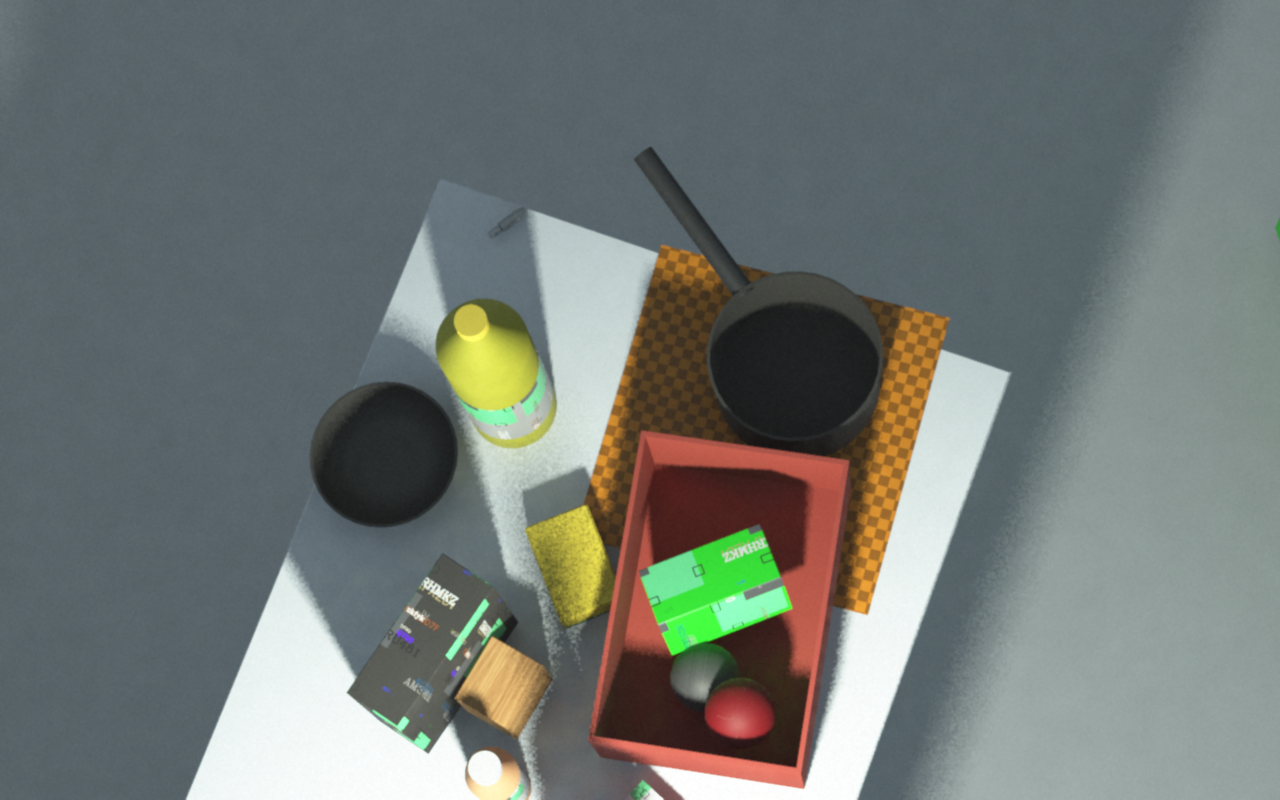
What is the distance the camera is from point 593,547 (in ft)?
9.359

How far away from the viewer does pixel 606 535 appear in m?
2.893

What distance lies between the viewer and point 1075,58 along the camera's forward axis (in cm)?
388.4

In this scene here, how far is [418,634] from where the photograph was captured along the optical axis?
2696mm

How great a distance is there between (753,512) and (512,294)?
0.335 meters

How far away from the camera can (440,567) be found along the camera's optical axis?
8.890 ft

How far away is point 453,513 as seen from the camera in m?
2.913

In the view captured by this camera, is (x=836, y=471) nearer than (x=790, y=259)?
Yes

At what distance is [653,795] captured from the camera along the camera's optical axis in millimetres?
2794

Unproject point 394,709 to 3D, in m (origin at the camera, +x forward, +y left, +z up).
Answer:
(2.680, 0.225, -0.283)

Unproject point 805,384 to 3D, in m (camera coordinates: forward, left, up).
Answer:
(2.910, -0.165, 0.015)

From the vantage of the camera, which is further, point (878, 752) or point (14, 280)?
point (14, 280)

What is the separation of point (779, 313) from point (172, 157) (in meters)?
1.305

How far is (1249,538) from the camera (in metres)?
3.705

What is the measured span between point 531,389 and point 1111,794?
121.1cm

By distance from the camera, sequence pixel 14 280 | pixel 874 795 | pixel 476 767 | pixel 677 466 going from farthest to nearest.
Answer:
1. pixel 14 280
2. pixel 874 795
3. pixel 677 466
4. pixel 476 767

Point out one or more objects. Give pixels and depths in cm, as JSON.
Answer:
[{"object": "plug", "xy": [508, 222], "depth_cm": 297.3}, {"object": "bottle", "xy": [496, 372], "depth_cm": 268.7}]

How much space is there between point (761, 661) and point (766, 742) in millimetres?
79
